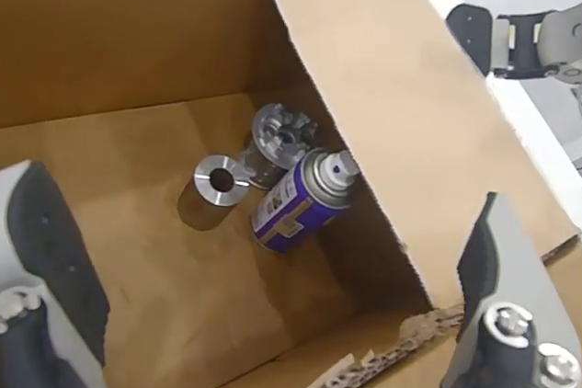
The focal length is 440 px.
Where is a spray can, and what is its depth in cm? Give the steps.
Pixel: (313, 195)
Edge pixels: (283, 177), (327, 221)
Size in the image = √((327 - 283)² + (221 - 177)²) = 62 px
Actual size ≈ 4.0 cm
Distance = focal length × actual size / size in the image = 440 × 4.0 / 62 = 28.4 cm
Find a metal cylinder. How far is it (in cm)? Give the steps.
Pixel: (218, 185)
Edge pixels: (183, 222), (237, 162)
Size in the image = √((237 - 183)² + (222 - 162)²) = 81 px
Actual size ≈ 6.0 cm
Distance = focal length × actual size / size in the image = 440 × 6.0 / 81 = 32.6 cm
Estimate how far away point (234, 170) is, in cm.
30.7
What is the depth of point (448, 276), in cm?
21.7
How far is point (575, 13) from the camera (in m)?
0.28
